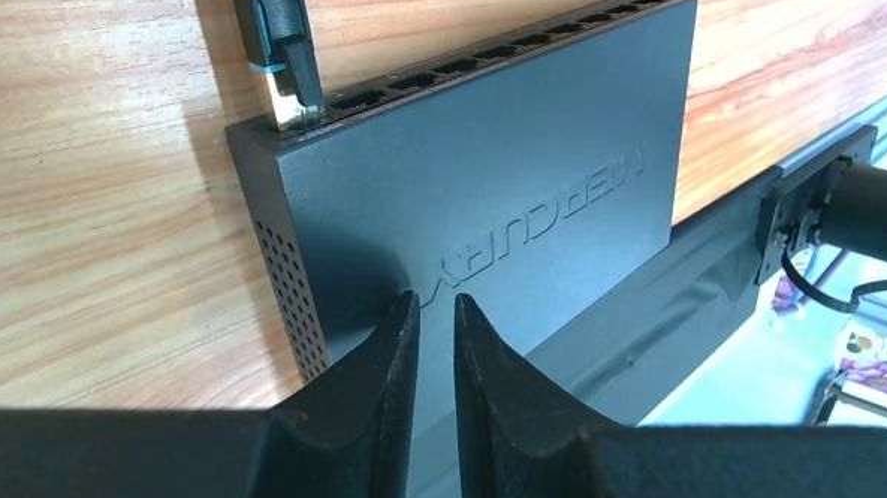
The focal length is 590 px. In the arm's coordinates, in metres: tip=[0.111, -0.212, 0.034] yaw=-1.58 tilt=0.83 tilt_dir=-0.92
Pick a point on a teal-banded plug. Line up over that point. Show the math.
Teal-banded plug: at (266, 14)
Spot straight below the gripper: (367, 268)
Gap right in the image ≈ -0.033 m
Gap up in the image ≈ 0.072 m
Image right, in the arm's axes = (cos(yaw), sin(yaw)) = (cos(-1.58), sin(-1.58)) = (-0.009, -1.000)
Image up, in the arm's axes = (-sin(yaw), cos(yaw)) = (1.000, -0.009)
Move = gap right × image right + gap up × image up = -0.033 × (-0.009, -1.000) + 0.072 × (1.000, -0.009) = (0.072, 0.032) m
Goal = tip + move = (0.111, -0.212) + (0.072, 0.032) = (0.183, -0.180) m
Distance to move = √(0.072² + 0.032²) = 0.079 m
Lined up before the move (within 0.02 m)? 0.079 ≥ 0.02, so no
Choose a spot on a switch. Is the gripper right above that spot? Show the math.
Switch: at (516, 180)
Spot straight below the gripper: (367, 268)
Gap right in the image ≈ 0.034 m
Gap up in the image ≈ 0.026 m
Image right, in the arm's axes = (cos(yaw), sin(yaw)) = (cos(-1.58), sin(-1.58)) = (-0.009, -1.000)
Image up, in the arm's axes = (-sin(yaw), cos(yaw)) = (1.000, -0.009)
Move = gap right × image right + gap up × image up = 0.034 × (-0.009, -1.000) + 0.026 × (1.000, -0.009) = (0.026, -0.034) m
Goal = tip + move = (0.111, -0.212) + (0.026, -0.034) = (0.137, -0.246) m
Distance to move = √(0.026² + (-0.034)²) = 0.043 m
Lined up (within 0.02 m)? 0.043 ≥ 0.02, so no
